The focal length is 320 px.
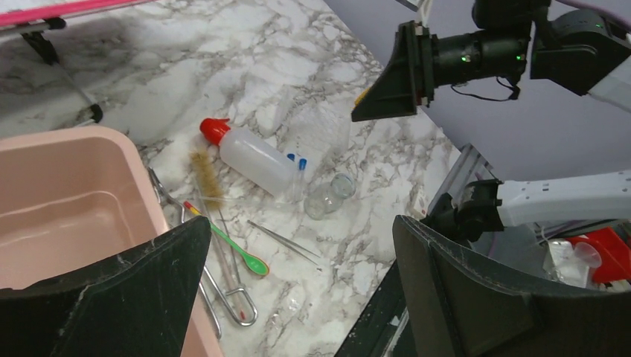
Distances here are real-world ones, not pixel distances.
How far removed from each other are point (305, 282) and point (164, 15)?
50.2 centimetres

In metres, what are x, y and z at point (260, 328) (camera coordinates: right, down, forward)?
(-0.074, 0.187, 0.410)

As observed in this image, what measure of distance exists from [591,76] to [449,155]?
1.473 ft

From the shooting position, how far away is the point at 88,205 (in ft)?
1.166

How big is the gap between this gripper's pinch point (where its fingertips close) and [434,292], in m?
0.067

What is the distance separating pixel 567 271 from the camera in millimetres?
756

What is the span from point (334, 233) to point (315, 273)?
0.249 feet

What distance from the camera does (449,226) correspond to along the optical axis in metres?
0.586

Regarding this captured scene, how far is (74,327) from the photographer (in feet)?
0.210

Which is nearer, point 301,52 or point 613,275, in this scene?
point 301,52

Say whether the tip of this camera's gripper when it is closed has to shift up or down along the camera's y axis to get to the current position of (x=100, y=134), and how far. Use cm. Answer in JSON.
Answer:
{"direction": "up", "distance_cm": 6.0}

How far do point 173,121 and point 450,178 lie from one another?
591 millimetres

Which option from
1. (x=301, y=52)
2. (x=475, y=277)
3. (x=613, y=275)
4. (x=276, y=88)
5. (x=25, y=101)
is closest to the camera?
(x=475, y=277)

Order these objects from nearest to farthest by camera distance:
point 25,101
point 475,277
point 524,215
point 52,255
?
point 475,277 < point 52,255 < point 25,101 < point 524,215

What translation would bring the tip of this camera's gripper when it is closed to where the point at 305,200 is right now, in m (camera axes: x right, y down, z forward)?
(-0.014, 0.011, 0.376)

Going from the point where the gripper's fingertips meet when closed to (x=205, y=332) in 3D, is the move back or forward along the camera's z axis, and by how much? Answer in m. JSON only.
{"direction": "forward", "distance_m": 0.102}

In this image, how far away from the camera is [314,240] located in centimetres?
50.2

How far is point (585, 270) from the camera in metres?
0.764

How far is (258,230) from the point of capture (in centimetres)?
46.4

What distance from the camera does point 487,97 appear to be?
73.8 centimetres

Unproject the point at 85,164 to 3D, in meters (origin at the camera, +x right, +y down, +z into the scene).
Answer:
(-0.217, -0.016, 0.297)

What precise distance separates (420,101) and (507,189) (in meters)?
0.243

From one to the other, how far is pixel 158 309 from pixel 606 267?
40.72 inches

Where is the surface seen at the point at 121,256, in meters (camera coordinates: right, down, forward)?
(-0.058, 0.022, 0.094)

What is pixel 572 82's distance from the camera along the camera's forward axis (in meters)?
0.341

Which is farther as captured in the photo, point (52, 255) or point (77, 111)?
point (77, 111)

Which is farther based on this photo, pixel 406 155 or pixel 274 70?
pixel 406 155
